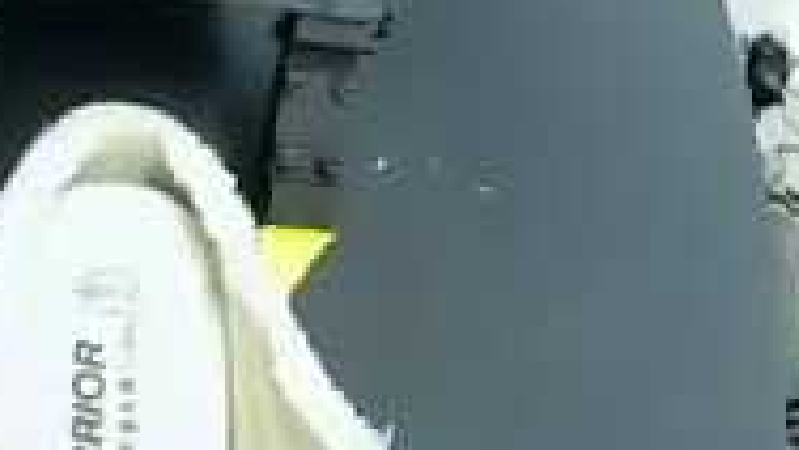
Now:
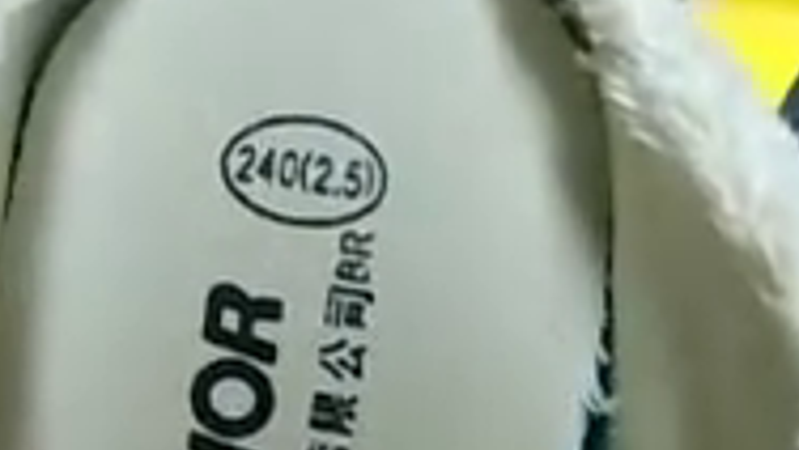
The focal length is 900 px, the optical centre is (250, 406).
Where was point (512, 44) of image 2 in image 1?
[190, 242]
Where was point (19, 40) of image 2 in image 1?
[10, 239]
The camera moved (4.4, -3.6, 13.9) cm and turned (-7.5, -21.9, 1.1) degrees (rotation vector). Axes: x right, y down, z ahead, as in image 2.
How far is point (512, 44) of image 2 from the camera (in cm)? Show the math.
Match in image 1: (190, 242)
Lens distortion: too large to triangulate
Depth ≈ 8.9 cm
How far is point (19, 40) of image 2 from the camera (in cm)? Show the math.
Match in image 1: (10, 239)
Lens distortion: too large to triangulate
Depth ≈ 7.5 cm
